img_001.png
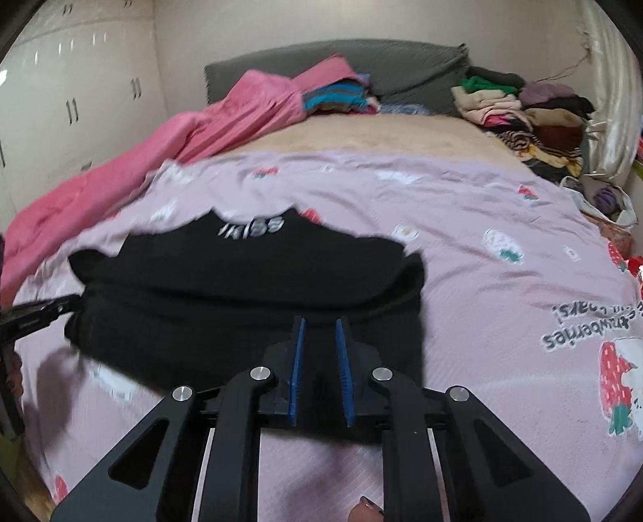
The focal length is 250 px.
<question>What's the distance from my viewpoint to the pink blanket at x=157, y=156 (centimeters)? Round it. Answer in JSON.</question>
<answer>{"value_cm": 66}</answer>
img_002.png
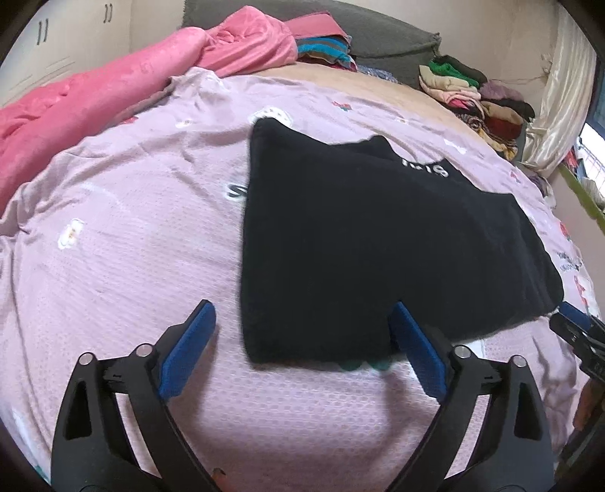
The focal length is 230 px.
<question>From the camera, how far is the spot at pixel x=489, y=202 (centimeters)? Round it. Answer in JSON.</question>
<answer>{"value_cm": 26}</answer>
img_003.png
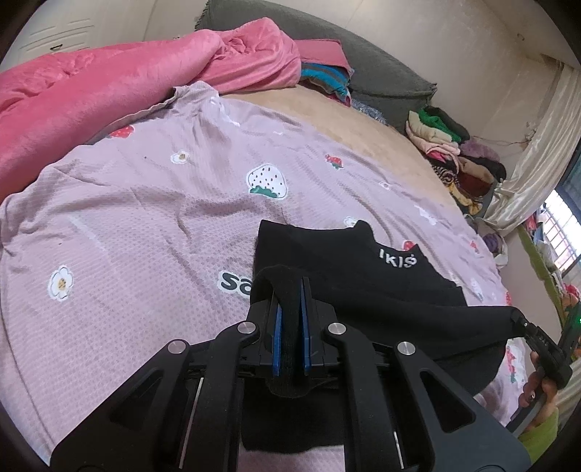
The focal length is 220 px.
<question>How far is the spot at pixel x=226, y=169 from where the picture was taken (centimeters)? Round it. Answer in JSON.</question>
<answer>{"value_cm": 30}</answer>
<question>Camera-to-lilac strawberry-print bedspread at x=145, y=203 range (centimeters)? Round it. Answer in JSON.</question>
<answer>{"value_cm": 21}</answer>
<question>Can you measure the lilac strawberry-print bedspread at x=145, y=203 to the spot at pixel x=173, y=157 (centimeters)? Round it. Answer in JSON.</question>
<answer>{"value_cm": 13}</answer>
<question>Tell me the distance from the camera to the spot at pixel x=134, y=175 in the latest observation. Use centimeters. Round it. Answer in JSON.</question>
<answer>{"value_cm": 23}</answer>
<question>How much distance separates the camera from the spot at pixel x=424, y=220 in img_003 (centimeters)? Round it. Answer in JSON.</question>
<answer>{"value_cm": 50}</answer>
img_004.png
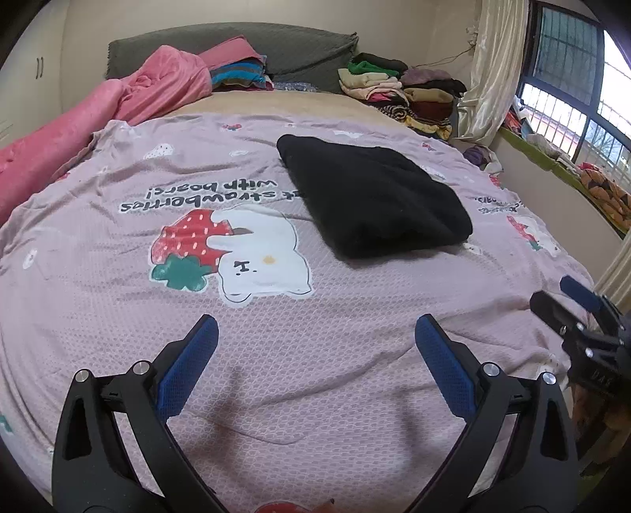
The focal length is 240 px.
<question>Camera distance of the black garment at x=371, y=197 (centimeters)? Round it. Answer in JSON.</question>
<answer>{"value_cm": 22}</answer>
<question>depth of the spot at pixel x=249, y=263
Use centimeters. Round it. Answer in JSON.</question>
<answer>{"value_cm": 21}</answer>
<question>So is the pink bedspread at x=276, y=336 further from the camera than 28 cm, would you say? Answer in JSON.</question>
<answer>{"value": false}</answer>
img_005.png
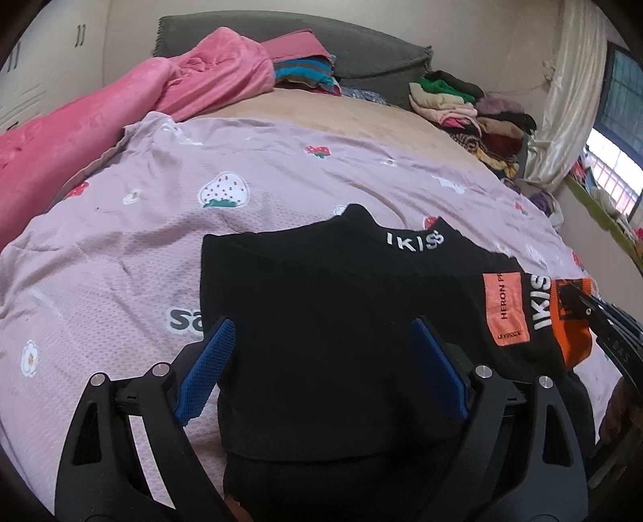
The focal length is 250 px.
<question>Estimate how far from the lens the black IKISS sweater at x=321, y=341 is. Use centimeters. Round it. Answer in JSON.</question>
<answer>{"value_cm": 16}</answer>
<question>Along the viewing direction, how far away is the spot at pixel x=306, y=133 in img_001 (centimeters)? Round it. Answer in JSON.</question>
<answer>{"value_cm": 98}</answer>
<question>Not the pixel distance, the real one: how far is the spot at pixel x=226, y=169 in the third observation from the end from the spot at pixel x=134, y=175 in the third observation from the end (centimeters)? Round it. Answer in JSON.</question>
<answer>{"value_cm": 13}</answer>
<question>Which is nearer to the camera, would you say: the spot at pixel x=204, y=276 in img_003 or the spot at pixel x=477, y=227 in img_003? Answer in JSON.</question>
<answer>{"value": "spot at pixel x=204, y=276 in img_003"}</answer>
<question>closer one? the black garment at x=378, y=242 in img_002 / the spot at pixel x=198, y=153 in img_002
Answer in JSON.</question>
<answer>{"value": "black garment at x=378, y=242 in img_002"}</answer>
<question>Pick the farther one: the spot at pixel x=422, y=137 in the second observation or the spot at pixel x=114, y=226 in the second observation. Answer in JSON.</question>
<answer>{"value": "spot at pixel x=422, y=137 in the second observation"}</answer>
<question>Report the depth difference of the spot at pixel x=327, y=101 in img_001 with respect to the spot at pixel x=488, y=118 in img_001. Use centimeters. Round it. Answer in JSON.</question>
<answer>{"value_cm": 28}</answer>
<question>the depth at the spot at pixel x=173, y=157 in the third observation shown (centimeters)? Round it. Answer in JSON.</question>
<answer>{"value_cm": 30}</answer>
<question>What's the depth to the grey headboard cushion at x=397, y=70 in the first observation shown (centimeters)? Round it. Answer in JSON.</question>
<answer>{"value_cm": 140}</answer>
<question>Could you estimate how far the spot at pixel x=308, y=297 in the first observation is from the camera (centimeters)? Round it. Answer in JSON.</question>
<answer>{"value_cm": 23}</answer>
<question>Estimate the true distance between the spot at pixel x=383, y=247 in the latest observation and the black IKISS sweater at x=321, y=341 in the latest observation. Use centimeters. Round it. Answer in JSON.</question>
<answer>{"value_cm": 13}</answer>
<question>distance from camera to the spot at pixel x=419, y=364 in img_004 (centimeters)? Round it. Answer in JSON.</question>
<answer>{"value_cm": 15}</answer>
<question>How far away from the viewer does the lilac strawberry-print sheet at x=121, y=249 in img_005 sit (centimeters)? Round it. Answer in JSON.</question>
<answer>{"value_cm": 17}</answer>
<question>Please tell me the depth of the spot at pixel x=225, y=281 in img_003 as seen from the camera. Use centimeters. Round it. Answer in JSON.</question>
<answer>{"value_cm": 20}</answer>
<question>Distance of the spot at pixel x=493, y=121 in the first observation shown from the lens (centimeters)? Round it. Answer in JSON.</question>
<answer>{"value_cm": 104}</answer>
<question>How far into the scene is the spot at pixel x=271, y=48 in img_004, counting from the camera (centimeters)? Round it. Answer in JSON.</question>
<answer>{"value_cm": 142}</answer>
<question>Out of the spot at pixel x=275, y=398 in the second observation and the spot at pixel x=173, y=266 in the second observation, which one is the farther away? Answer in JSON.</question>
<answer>{"value": "spot at pixel x=173, y=266 in the second observation"}</answer>
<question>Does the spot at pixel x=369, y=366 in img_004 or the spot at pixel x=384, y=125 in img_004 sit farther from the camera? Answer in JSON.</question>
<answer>{"value": "spot at pixel x=384, y=125 in img_004"}</answer>
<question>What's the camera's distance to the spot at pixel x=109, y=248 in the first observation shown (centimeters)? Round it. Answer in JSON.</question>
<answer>{"value_cm": 35}</answer>
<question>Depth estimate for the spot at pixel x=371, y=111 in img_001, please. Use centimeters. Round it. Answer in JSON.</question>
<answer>{"value_cm": 137}</answer>
